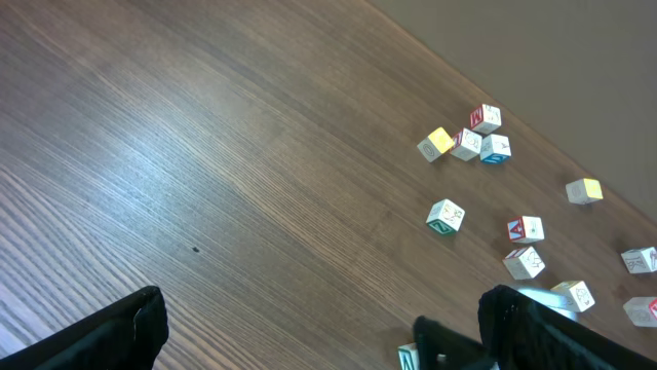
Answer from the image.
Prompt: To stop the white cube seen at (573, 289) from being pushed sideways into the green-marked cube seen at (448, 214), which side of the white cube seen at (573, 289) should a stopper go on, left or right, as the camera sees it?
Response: left

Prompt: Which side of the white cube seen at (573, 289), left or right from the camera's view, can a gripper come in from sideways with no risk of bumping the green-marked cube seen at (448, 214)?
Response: right

